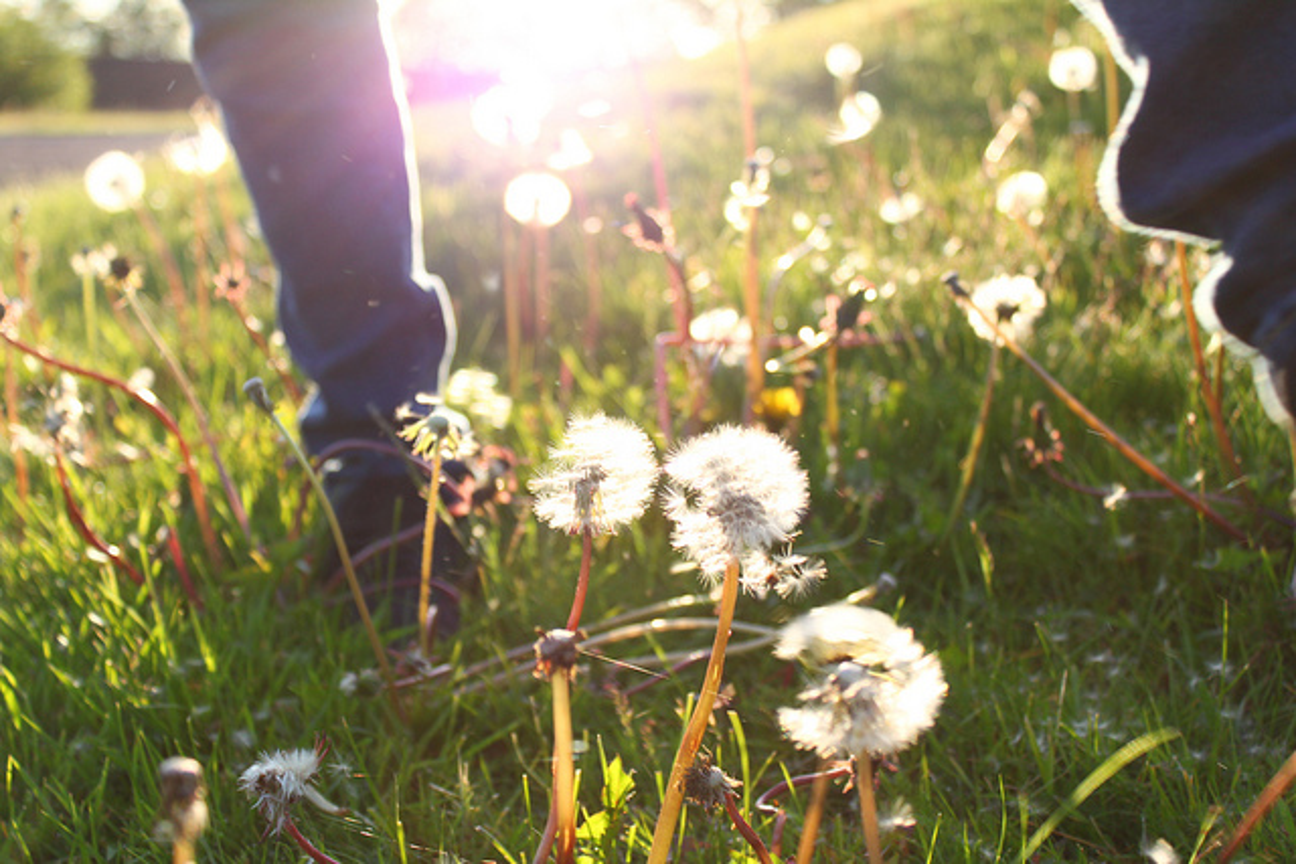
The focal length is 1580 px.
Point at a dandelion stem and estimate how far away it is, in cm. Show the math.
Pixel: (752, 241)
Edges: (740, 11), (752, 415)
Size in the image = sqrt((752 - 740)**2 + (415 - 11)**2) = 404 px
True size ~ 18.6 cm
Distance from the camera = focal length * true size / size in the image = 1580 * 18.6 / 404 = 72.7 cm
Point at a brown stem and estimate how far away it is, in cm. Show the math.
Pixel: (1096, 421)
Edges: (946, 280), (1246, 543)
Size in the image = sqrt((1246 - 946)**2 + (543 - 280)**2) = 399 px
True size ~ 15.4 cm
Distance from the camera = focal length * true size / size in the image = 1580 * 15.4 / 399 = 61.0 cm
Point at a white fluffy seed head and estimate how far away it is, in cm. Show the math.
Pixel: (734, 496)
Edges: (679, 549), (786, 444)
Size in the image = sqrt((786 - 679)**2 + (549 - 444)**2) = 150 px
True size ~ 4.1 cm
Distance from the camera = focal length * true size / size in the image = 1580 * 4.1 / 150 = 43.2 cm
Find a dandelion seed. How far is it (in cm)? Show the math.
Pixel: (863, 688)
Edges: (778, 717), (938, 662)
Size in the image = sqrt((938 - 778)**2 + (717 - 662)**2) = 169 px
True size ~ 4.2 cm
Distance from the camera = focal length * true size / size in the image = 1580 * 4.2 / 169 = 39.3 cm
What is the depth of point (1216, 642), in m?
0.608
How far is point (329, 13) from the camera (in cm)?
70.0
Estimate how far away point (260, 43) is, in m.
0.696
